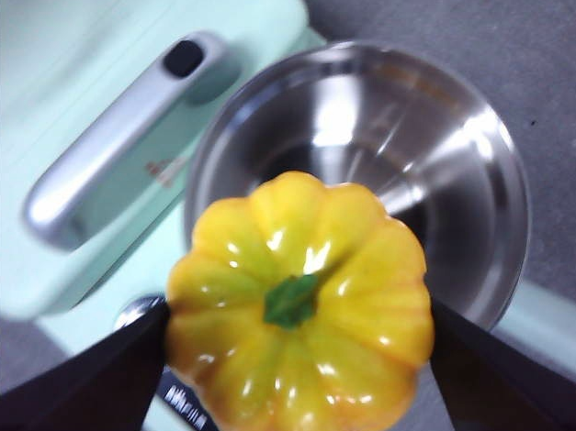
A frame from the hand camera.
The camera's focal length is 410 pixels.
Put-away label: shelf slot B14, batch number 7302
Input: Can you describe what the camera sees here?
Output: A shiny yellow-orange toy pumpkin with a green stem is close to the camera, between dark gripper fingers at the bottom. Behind it is a round, shiny metal bowl. To the left is a pale mint-green object with a silver handle, and a grey surface shows in the background.
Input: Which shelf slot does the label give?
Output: Slot B14
Input: Give me the depth of point [67, 397].
Output: 7.6 centimeters
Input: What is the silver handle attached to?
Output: The silver handle is on the pale mint-green object at the left.
